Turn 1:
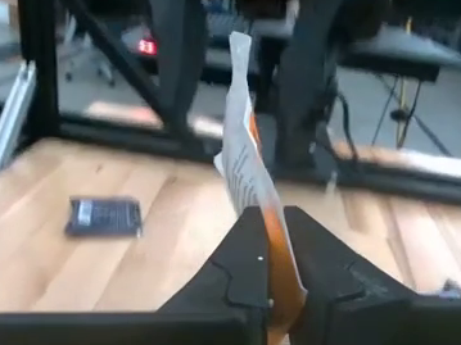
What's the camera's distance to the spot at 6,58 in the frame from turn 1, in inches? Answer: 146.0
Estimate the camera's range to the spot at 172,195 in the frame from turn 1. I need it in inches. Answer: 19.9
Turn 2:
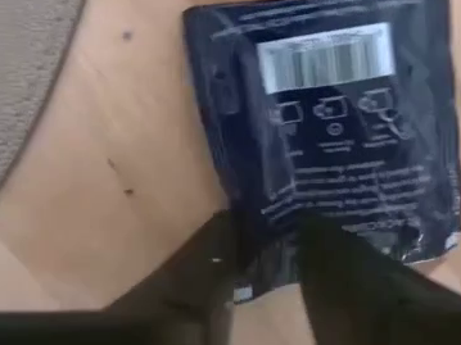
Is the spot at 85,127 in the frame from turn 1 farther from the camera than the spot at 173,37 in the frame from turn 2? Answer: yes
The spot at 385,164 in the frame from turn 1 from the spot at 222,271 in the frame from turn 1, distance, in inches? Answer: 24.1
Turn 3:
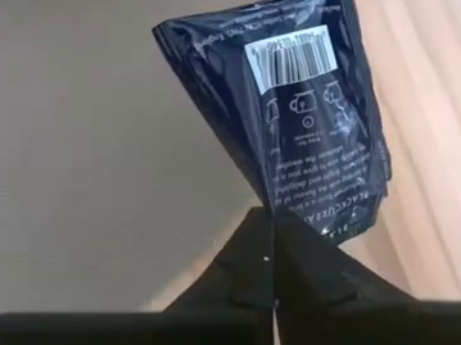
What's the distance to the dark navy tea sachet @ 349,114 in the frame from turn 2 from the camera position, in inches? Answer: 3.6
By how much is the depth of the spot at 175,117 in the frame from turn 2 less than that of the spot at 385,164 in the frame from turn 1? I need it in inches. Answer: 21.0
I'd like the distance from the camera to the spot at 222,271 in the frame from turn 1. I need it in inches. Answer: 2.8
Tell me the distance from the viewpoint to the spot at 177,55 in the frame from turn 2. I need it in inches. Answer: 3.8
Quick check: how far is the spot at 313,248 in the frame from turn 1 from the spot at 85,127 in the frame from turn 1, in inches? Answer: 23.0
